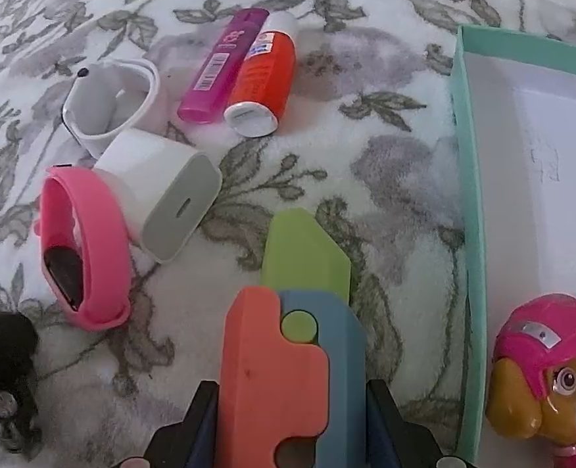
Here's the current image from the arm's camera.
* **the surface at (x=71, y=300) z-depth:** 0.139 m
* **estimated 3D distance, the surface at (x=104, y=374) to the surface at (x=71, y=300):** 0.032 m
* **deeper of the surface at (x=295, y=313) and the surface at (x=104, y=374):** The surface at (x=104, y=374)
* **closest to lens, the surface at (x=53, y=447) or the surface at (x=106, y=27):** The surface at (x=53, y=447)
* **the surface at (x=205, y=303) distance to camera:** 0.146 m
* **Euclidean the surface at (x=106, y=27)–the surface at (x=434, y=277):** 0.268 m
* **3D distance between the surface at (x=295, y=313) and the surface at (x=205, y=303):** 0.045 m
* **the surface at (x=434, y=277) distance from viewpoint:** 0.136 m
